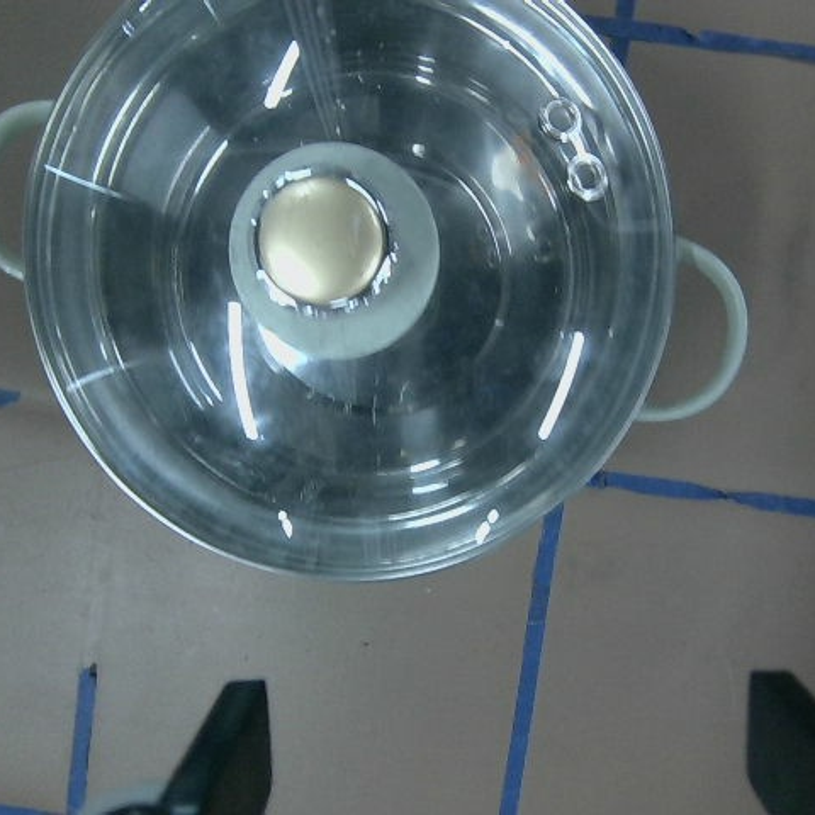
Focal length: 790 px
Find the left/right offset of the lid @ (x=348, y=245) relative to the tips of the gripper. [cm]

4.1 cm left

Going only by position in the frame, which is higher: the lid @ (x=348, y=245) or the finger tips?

the lid @ (x=348, y=245)

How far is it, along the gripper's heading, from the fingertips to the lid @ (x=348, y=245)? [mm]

86 mm

